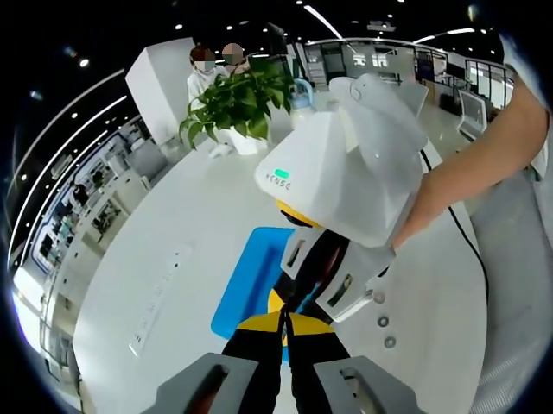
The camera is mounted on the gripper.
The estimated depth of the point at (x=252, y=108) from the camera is 0.44 m.
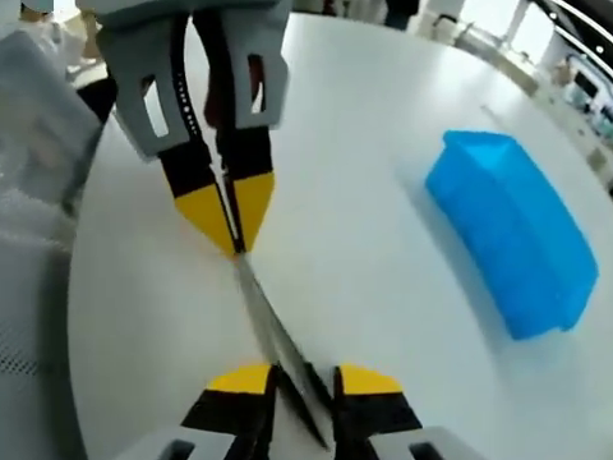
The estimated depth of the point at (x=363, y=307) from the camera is 0.15 m.
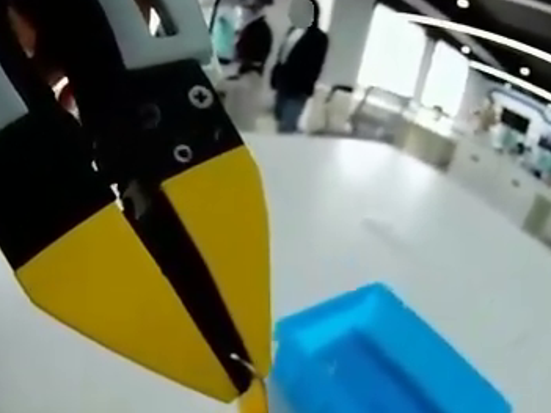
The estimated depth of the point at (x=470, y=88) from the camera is 4.76 m.
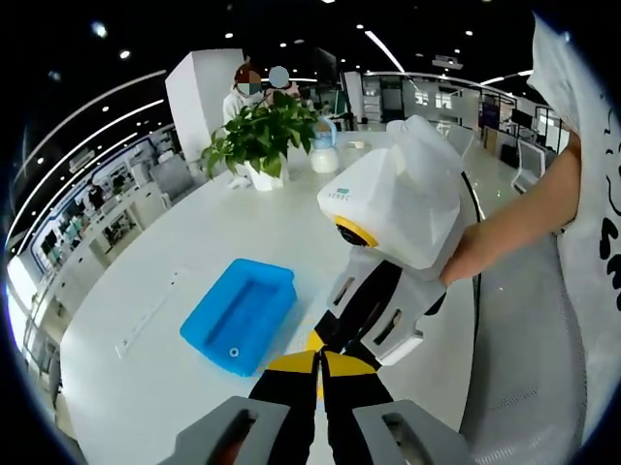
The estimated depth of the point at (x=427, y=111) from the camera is 3.87 m.
